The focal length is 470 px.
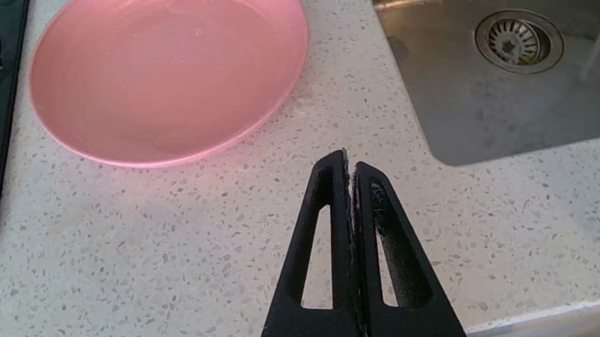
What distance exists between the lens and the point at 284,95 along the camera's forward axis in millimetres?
304

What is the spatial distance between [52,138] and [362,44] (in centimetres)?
23.7

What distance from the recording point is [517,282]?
255 millimetres

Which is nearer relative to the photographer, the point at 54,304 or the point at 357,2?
the point at 54,304

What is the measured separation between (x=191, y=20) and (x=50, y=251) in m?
0.208

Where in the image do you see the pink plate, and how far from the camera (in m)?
(166,57), 0.367 m

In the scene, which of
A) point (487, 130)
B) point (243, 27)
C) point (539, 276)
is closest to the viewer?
point (539, 276)

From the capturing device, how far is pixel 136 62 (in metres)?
0.366

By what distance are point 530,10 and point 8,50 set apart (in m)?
0.640

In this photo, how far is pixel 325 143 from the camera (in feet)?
1.017

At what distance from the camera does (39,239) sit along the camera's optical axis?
29.2 cm

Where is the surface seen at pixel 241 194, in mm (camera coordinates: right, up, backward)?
(-37, -17, -296)

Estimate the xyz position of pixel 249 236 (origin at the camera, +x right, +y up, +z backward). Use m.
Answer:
(-0.031, -0.041, -0.281)

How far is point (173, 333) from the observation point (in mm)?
256

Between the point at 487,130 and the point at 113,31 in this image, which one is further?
the point at 487,130

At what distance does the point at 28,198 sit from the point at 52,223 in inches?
1.16

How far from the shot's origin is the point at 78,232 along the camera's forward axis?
11.52 inches

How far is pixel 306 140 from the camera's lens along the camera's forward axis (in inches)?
12.29
